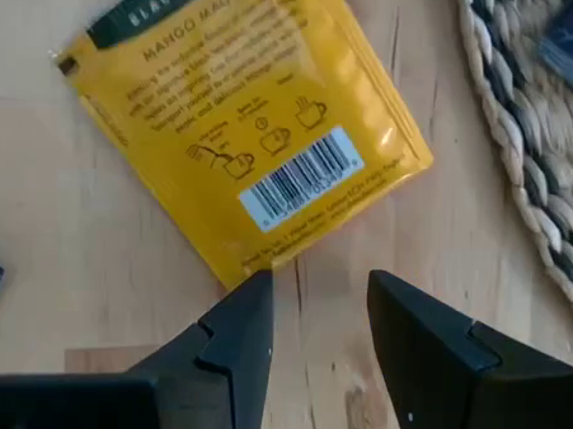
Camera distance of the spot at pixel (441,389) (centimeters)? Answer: 6.8
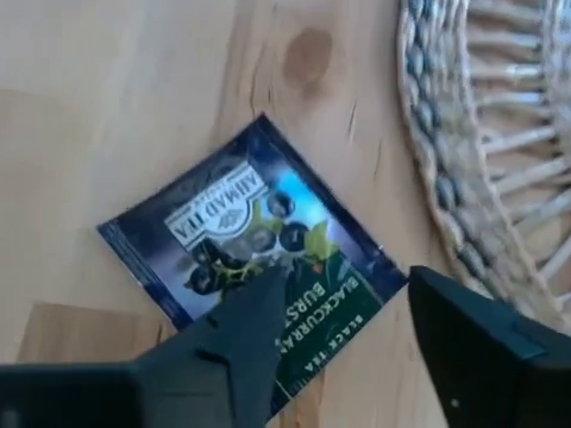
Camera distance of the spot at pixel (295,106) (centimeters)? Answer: 13.8
